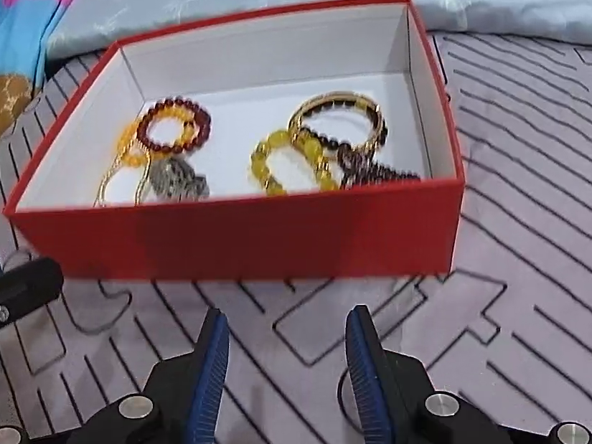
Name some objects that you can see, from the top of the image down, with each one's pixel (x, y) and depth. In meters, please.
1. gold bangle: [368, 106], 0.285 m
2. dark bead bracelet: [196, 120], 0.319 m
3. gold bangle: [304, 143], 0.270 m
4. gray stone pendant: [171, 178], 0.267 m

